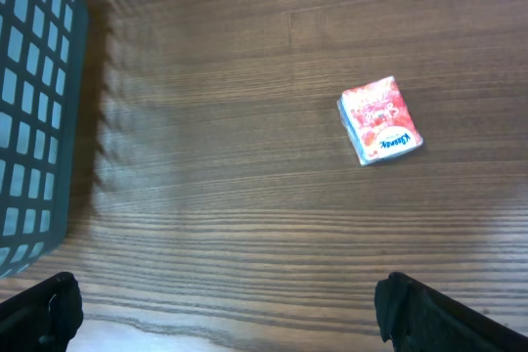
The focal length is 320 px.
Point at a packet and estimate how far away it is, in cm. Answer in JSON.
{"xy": [376, 121], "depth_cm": 30.0}
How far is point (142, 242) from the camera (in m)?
0.34
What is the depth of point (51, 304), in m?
0.08
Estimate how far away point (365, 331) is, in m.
0.30
